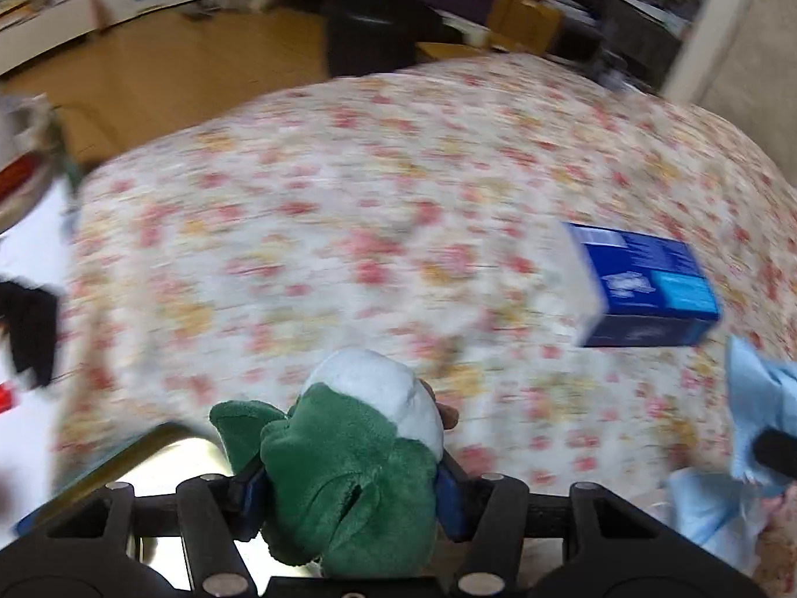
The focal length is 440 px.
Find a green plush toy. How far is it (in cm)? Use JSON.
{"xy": [352, 458], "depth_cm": 11.3}
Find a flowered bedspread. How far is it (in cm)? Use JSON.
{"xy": [385, 214], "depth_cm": 35.2}
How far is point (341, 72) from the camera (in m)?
1.128
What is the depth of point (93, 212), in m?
0.383
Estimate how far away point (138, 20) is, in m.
1.565
